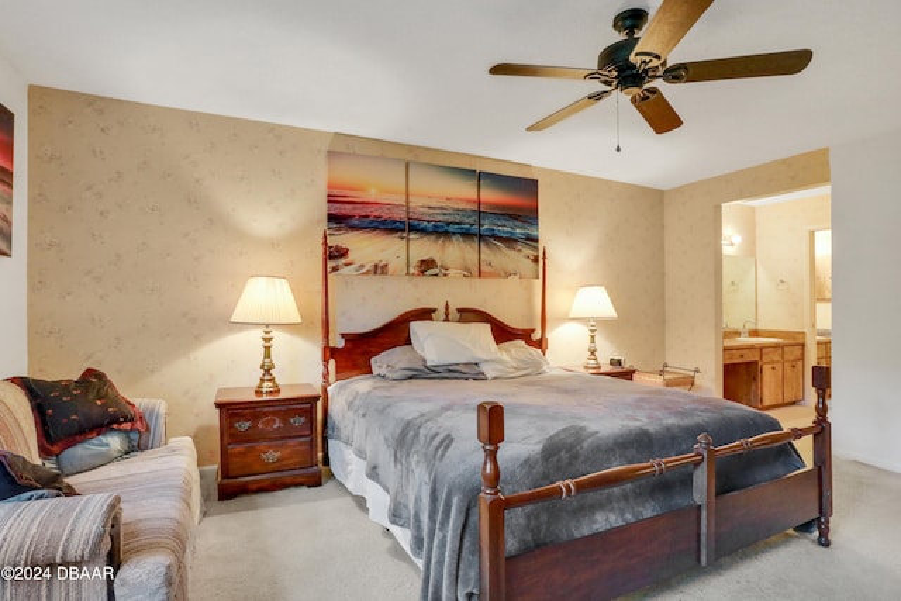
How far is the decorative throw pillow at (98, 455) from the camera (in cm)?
215.8
